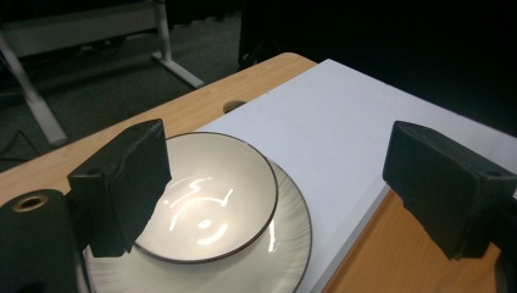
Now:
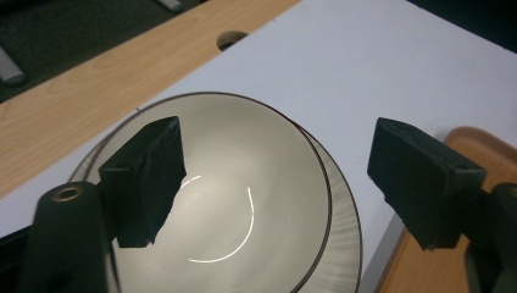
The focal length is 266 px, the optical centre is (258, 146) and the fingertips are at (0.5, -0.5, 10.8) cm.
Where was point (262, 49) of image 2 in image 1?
[256, 112]
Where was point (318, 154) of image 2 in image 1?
[272, 168]
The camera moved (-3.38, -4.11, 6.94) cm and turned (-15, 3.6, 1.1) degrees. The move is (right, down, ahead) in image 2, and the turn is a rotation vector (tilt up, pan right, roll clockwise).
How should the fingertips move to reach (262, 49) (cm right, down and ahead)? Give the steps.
In image 1: (256, 112)
Lens distortion: small
With the camera's turn undone = (256, 112) rotated by (15, -3.6, -1.1) degrees = (237, 37)
Disparity in x = 237 - 262 = -25 px
Pixels from centre = 237 - 258 = -21 px
Depth = (focal length × move right - pixels from centre × move ahead) / disparity = (266 × (-3.38) - (-21) × 6.94) / (-25) = (-899.08 - (-145.74)) / (-25) = -753.34 / (-25) = 30.1 cm
Right of the camera = (x - centre x) × depth / focal length = (262 - 258) × 30.1 / 266 = 0.5 cm
Down from the camera = (y - centre y) × depth / focal length = (49 - 146) × 30.1 / 266 = -11.0 cm
From the fingertips = (right, down, depth) - fingertips = (0.5, -11.0, 30.1) - (0.5, -0.5, 10.8) = (0.0, -10.5, 19.3) cm
Between the fingers? no
